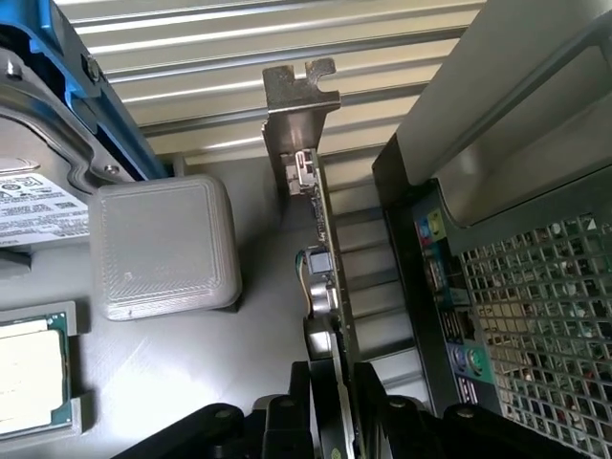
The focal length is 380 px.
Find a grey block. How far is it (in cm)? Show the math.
Pixel: (163, 244)
Opposite edges: (91, 256), (234, 238)
Size in pixels = sqrt((234 - 91)^2 + (256 - 238)^2) = 144 px
Real size ≈ 3.0 cm
Distance = focal length * real size / size in pixels = 380 * 3.0 / 144 = 7.9 cm
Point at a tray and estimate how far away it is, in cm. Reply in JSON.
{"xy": [29, 374], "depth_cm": 18.1}
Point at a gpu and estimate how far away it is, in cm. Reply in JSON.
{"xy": [325, 288], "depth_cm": 14.0}
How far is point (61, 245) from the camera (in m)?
0.199
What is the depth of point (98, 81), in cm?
10.5
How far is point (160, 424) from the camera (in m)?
0.194
